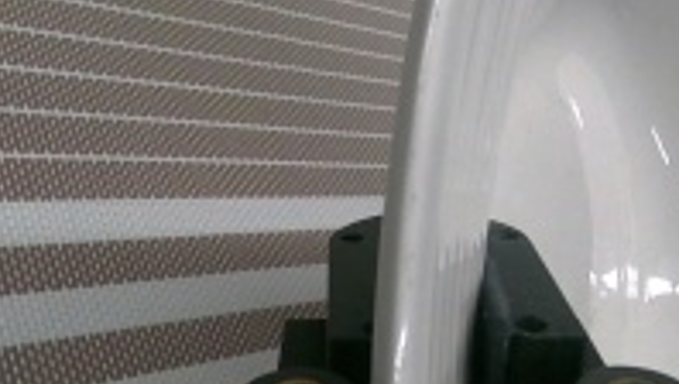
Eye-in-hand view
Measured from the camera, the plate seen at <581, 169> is 190 mm away.
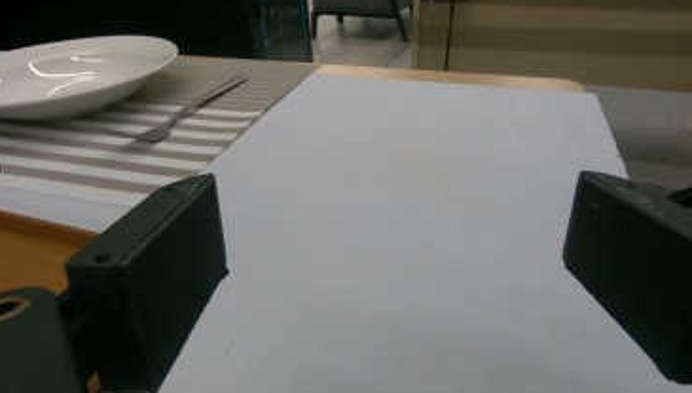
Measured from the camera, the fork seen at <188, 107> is 386 mm away.
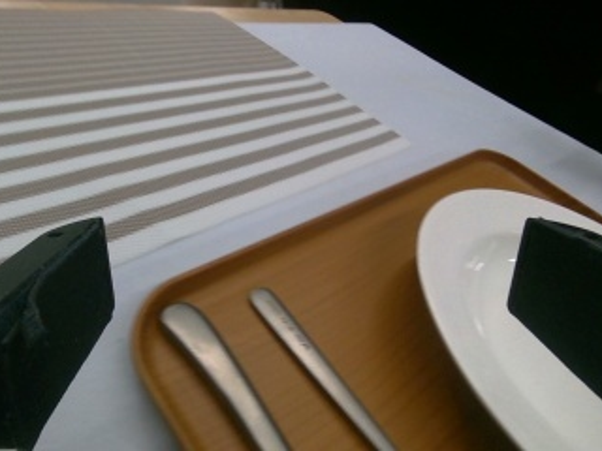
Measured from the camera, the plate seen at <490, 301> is 244 mm away.
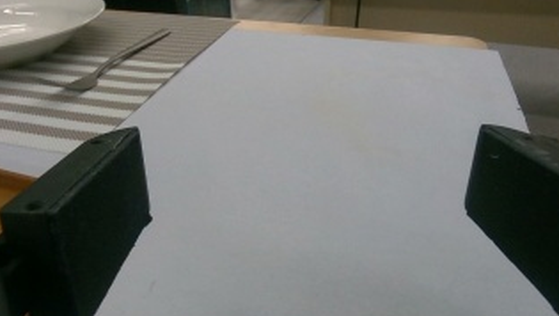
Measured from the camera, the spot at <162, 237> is 192 mm away.
